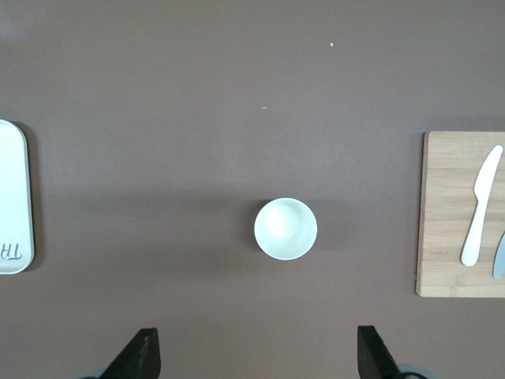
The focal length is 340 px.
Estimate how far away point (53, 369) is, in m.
0.511
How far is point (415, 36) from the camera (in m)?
0.462
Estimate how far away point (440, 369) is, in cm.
51.1
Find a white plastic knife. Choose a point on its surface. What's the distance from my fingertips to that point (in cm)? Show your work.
Where the fingertips would meet: pixel (258, 332), depth: about 16.4 cm
White plastic knife: pixel (485, 177), depth: about 46.4 cm
Ahead = object depth - fingertip depth = 46.4 - 16.4 = 30.0 cm
Right of the fingertips: about 29.6 cm
Down from the fingertips: about -10.4 cm
Distance = sqrt(ahead^2 + right^2 + down^2) = sqrt(30.0^2 + 29.6^2 + (-10.4)^2) = 43.4 cm
